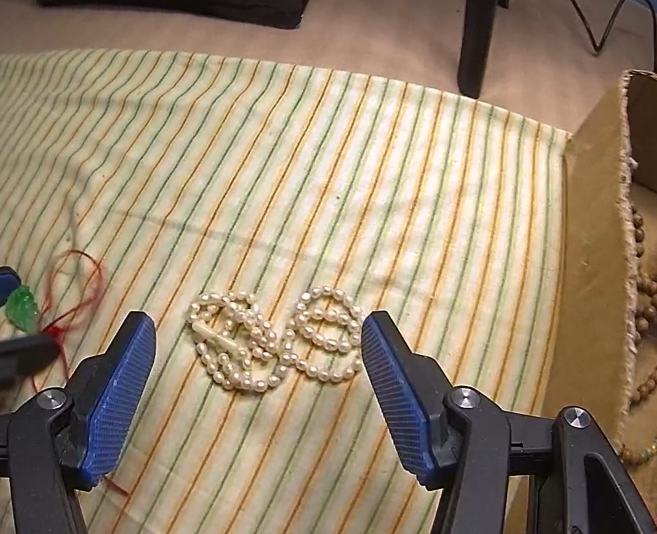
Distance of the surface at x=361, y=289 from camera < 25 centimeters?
yes
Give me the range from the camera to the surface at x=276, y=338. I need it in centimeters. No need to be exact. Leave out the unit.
14
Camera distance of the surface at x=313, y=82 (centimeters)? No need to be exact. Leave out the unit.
18
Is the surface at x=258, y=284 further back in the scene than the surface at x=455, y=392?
yes
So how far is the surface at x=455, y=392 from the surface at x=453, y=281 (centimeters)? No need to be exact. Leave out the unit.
8
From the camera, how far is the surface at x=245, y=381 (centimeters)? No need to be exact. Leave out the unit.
14
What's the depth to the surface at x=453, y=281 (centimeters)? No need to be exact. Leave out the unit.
16
